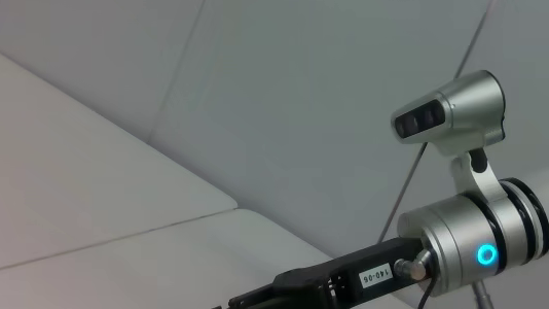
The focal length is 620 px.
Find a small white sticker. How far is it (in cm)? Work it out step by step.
Pixel: (376, 272)
Opposite edges: (361, 281), (391, 270)
Apparent span = √((391 − 361)² + (281 − 270)²) = 32 px
Real span ≈ 2.2 cm
Distance = focal length × real span / apparent span = 620 × 2.2 / 32 = 42.6 cm
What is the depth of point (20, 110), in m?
0.864
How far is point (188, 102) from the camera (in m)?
0.945
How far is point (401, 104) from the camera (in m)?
0.803
